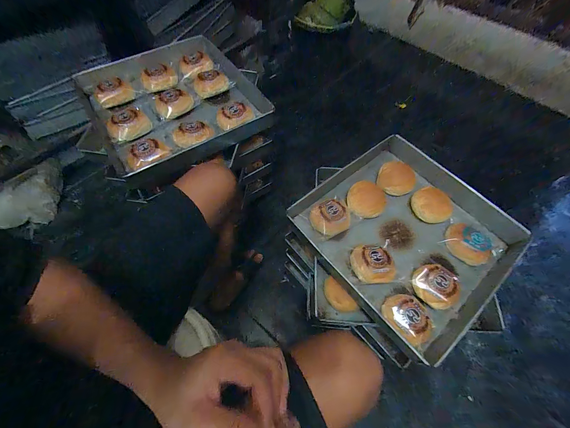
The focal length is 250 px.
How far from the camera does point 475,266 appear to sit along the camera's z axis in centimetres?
58.7

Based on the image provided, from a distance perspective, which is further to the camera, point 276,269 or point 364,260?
point 276,269

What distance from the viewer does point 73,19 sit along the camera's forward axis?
0.735 m

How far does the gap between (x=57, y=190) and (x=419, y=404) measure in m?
1.570

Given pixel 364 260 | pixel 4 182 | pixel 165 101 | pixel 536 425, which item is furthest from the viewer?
pixel 4 182

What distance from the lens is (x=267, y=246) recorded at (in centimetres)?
94.8

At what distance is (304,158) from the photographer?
873mm

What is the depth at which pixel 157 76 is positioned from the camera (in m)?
0.724

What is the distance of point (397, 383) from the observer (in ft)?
2.675

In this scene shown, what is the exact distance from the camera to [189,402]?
0.232 metres

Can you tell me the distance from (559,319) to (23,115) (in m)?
2.118

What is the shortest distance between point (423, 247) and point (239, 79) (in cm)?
69.0

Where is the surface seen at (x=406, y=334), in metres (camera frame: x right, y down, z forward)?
(0.237, 0.235, 0.491)

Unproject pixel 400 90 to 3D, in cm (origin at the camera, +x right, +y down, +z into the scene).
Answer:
(32.3, -34.4, 70.3)

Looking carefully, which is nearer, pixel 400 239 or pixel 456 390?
pixel 400 239

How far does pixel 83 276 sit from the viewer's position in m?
0.344

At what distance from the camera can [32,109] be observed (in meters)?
0.930

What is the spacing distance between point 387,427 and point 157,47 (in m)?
1.331

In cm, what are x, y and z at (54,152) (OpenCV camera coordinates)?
(-95.1, -25.3, 103.5)

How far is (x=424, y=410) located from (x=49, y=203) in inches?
62.36

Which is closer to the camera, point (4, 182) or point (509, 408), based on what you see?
point (509, 408)

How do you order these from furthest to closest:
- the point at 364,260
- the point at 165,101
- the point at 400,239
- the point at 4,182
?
the point at 4,182 > the point at 165,101 > the point at 400,239 > the point at 364,260

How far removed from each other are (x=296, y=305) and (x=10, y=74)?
4.189 feet
